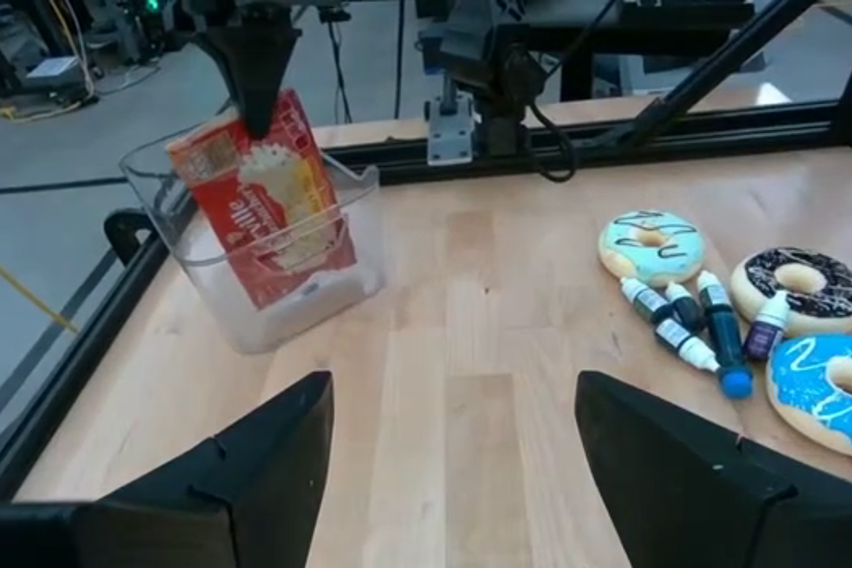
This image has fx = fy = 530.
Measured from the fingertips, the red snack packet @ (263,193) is 32 cm away.
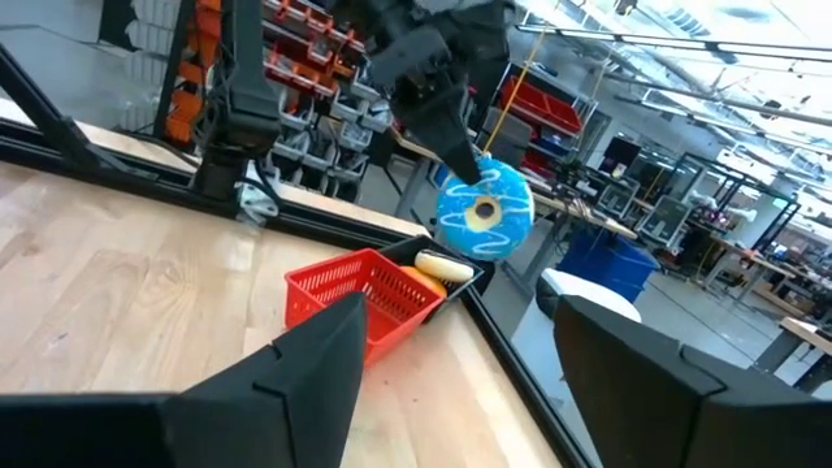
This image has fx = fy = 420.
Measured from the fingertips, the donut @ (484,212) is 25 cm away.
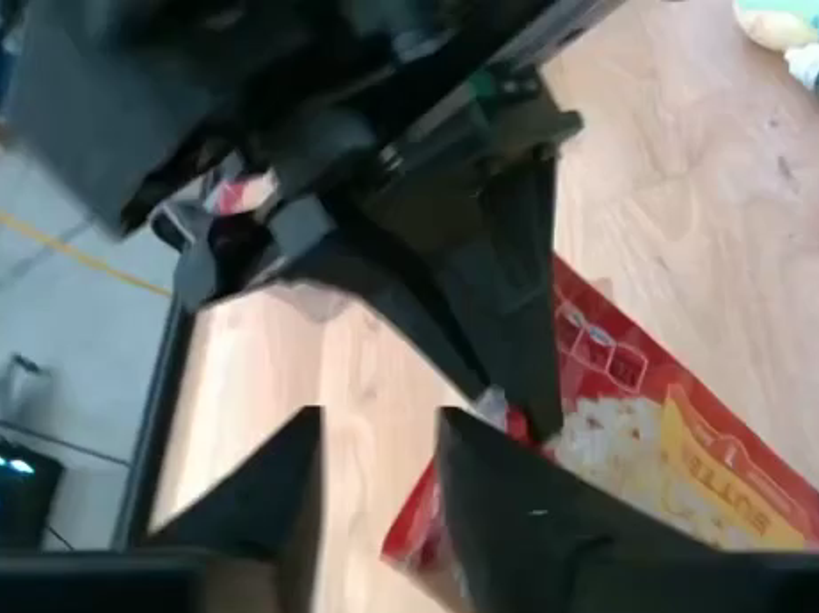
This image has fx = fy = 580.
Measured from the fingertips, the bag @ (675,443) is 9 cm away.
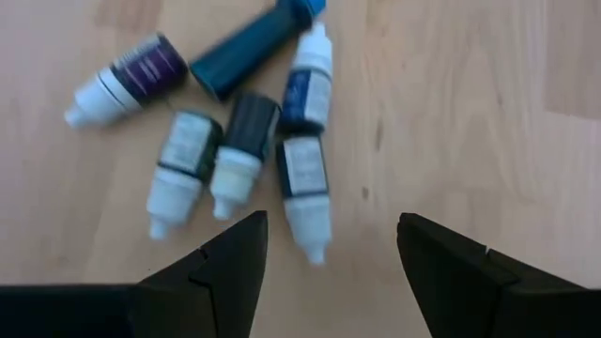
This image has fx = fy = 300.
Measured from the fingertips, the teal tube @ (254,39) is 8 cm away.
